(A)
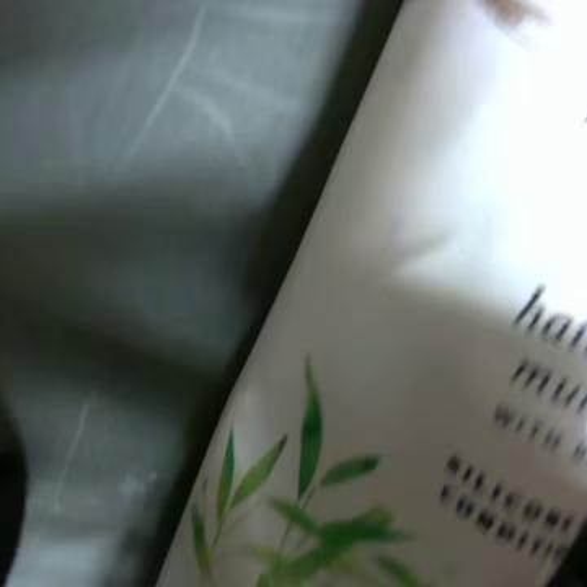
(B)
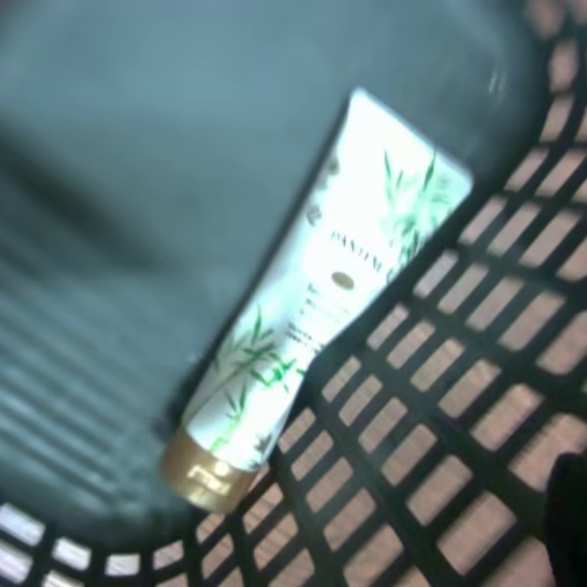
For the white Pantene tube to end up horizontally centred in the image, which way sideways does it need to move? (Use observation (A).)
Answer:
left
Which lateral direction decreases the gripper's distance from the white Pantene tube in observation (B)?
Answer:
right
